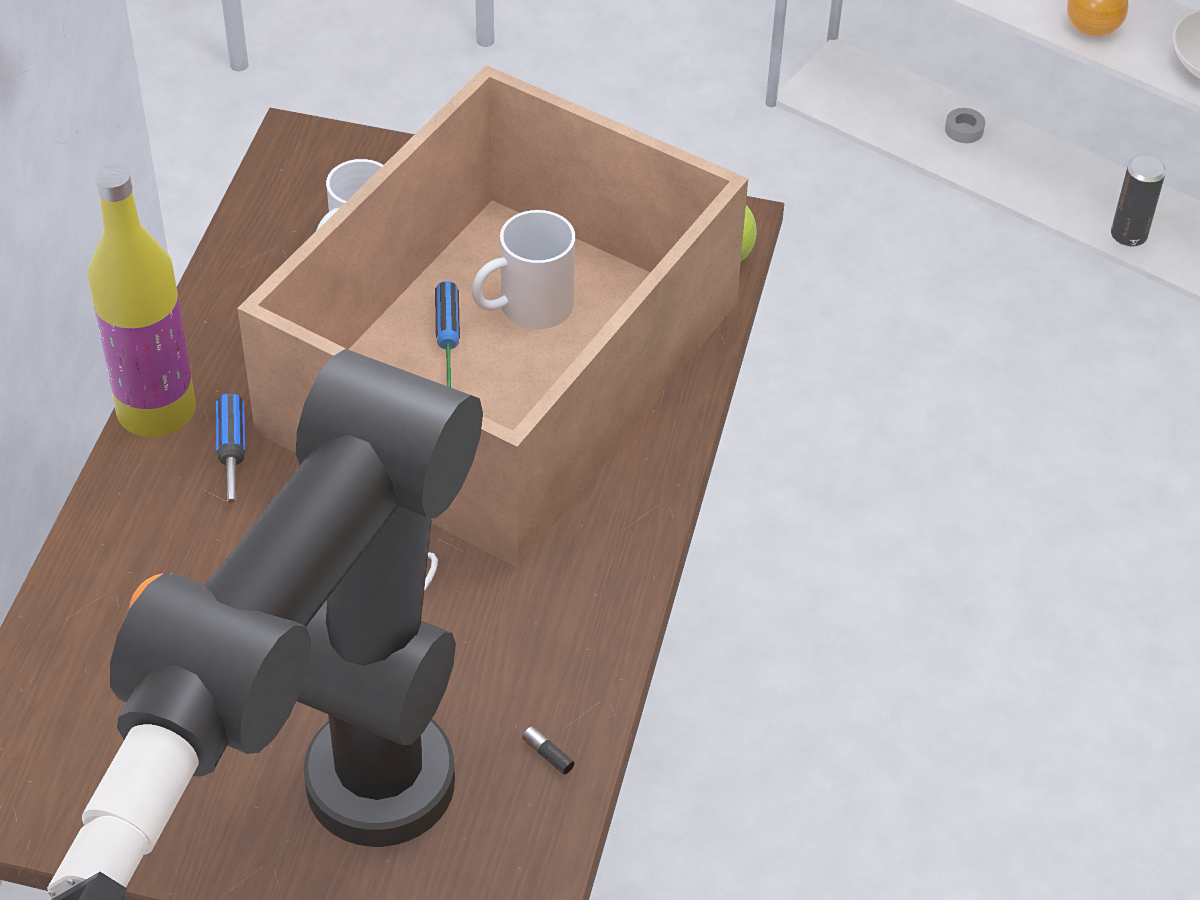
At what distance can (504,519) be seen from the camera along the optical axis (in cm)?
206.7

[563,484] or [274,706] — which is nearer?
[274,706]

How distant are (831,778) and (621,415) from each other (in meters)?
0.744

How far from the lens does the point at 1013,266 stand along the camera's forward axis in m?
3.296

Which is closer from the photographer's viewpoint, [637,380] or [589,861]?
[589,861]

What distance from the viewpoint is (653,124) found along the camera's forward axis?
3476 millimetres

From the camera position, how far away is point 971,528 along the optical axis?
2.984 metres

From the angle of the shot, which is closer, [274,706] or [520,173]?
[274,706]

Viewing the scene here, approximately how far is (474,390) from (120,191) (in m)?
0.418

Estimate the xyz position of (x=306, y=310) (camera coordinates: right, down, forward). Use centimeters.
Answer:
(-27.4, -13.0, 216.6)

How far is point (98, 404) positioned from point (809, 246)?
3.727ft

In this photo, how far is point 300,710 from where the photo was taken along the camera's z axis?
78.86 inches

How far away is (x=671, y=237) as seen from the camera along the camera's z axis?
230.0cm

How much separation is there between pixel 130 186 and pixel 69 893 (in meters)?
0.737

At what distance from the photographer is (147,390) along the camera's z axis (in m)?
2.151

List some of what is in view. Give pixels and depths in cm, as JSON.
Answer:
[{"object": "mug", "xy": [533, 270], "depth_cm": 223.6}, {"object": "screwdriver", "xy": [447, 320], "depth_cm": 227.3}]

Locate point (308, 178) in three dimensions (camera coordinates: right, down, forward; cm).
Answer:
(-30.7, -28.6, 243.7)

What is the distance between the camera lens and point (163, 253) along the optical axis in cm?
207.8
